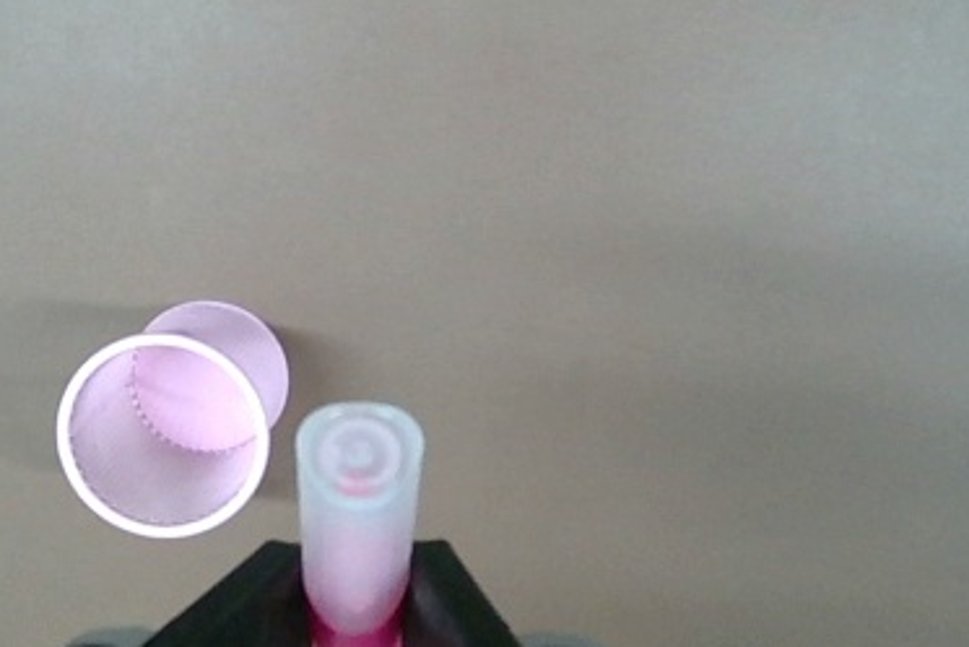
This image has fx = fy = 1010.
**Question:** the pink cup how wide
(Unit: meters) Digits only.
**Answer:** 0.118

**Question:** The pink marker near x=354, y=448 to the pink cup near x=170, y=409, how far in meters? Digits only.
**Answer:** 0.420

**Question:** Depth of the pink marker near x=354, y=448 from the viewer in meters? Digits only.
**Answer:** 0.124

**Question:** Tell me how far into the scene the pink cup sits, measured from the camera. (Unit: meters) Digits only.
**Answer:** 0.522

